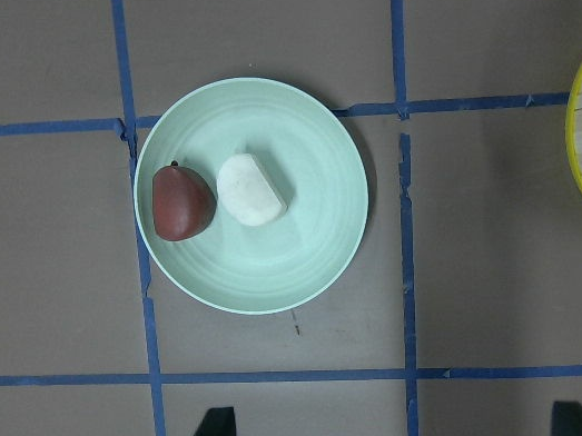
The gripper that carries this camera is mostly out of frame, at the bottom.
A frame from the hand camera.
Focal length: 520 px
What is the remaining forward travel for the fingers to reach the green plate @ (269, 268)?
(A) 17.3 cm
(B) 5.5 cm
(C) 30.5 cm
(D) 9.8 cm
C
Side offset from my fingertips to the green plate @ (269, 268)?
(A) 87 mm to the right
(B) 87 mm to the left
B
